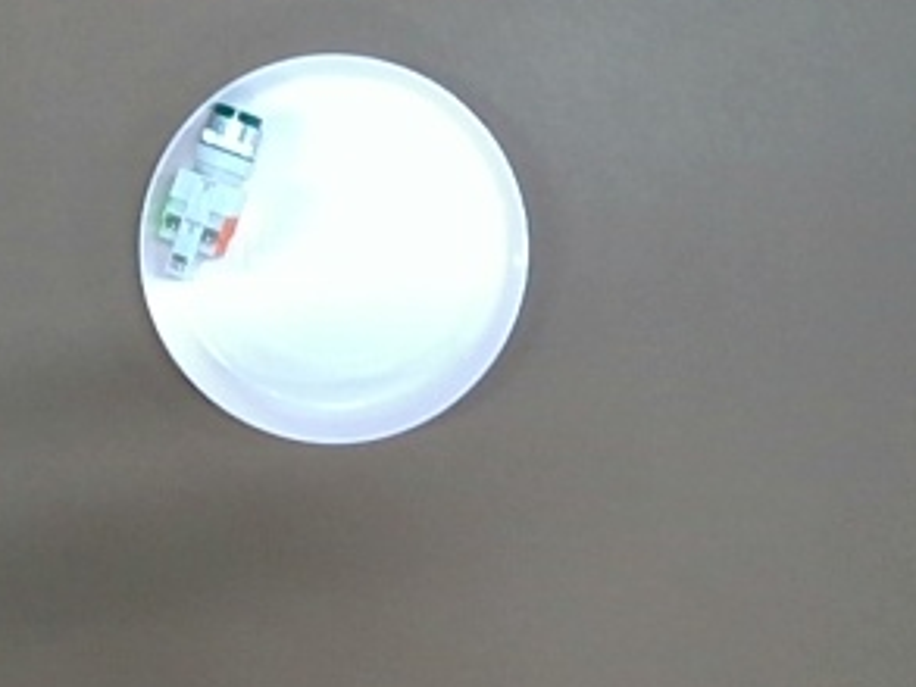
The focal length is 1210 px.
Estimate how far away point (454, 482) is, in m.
0.599
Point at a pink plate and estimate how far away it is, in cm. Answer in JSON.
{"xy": [373, 304], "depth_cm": 58.9}
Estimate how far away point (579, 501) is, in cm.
59.9
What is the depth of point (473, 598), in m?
0.605
